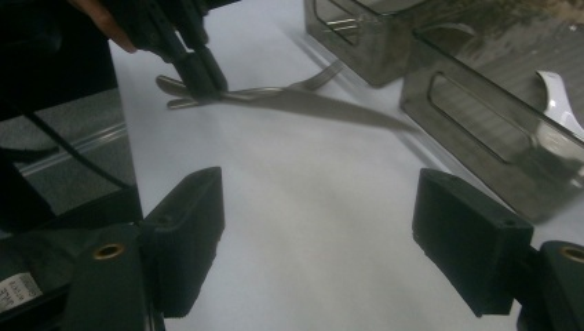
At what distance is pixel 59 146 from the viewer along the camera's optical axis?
1233mm

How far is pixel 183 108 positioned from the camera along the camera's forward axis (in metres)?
0.32

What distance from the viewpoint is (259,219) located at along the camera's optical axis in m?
0.23

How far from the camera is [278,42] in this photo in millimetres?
380

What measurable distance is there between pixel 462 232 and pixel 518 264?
0.01m

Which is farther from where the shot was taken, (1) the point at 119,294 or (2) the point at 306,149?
(2) the point at 306,149

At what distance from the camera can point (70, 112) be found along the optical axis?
1367mm

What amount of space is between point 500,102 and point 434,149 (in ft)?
0.24

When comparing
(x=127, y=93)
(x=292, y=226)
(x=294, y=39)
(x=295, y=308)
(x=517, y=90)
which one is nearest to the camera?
(x=295, y=308)

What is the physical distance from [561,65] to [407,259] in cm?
27.2

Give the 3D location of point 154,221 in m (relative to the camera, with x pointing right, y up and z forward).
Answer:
(-0.031, -0.013, 0.067)

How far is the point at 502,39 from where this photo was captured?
30.1 centimetres

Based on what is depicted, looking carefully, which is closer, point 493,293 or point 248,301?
point 493,293

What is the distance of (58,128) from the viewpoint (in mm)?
1307

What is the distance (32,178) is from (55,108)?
16.55 inches

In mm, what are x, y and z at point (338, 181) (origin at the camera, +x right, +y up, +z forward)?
(38, -13, 244)

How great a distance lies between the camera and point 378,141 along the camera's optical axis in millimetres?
266

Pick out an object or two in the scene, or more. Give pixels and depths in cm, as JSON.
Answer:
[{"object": "knife", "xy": [310, 104], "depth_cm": 30.4}, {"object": "white spoon", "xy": [558, 97], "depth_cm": 25.4}, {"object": "fork", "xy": [324, 75], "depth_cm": 33.0}]
